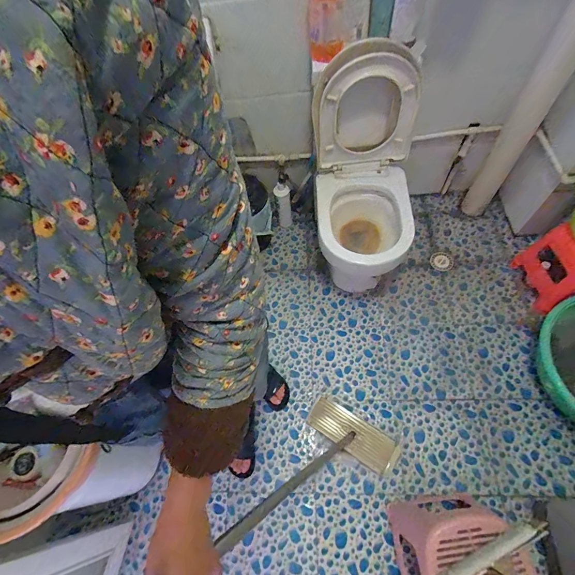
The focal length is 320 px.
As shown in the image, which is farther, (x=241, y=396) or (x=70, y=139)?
(x=241, y=396)

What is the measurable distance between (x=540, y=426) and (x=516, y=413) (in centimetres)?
9.0

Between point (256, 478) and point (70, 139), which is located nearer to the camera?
point (70, 139)

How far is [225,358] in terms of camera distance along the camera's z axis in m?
0.30

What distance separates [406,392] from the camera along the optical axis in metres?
1.28

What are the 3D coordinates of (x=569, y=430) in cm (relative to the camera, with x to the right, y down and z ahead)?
(106.2, 53.9, 119.7)

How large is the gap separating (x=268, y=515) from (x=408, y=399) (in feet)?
2.18

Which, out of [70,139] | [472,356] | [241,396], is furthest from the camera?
[472,356]

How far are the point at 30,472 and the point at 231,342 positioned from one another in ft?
2.76

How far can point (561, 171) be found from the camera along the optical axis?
4.629ft

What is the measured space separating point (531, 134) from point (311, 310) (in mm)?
1227

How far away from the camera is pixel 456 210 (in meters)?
1.80

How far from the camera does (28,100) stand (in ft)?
0.36

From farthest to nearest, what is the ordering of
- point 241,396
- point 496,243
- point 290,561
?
point 496,243
point 290,561
point 241,396

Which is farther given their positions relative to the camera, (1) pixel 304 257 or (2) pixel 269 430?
(1) pixel 304 257

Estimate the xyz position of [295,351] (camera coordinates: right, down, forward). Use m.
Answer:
(0.035, 0.281, 1.394)

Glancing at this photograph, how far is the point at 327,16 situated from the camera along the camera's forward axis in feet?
3.23

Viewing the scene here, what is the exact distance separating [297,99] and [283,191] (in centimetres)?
40.5

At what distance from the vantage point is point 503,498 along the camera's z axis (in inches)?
42.97

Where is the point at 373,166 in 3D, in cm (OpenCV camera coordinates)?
(35.4, -50.0, 131.4)

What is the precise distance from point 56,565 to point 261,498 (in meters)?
0.60

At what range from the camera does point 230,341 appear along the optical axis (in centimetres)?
29.7

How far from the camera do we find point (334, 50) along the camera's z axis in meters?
1.03
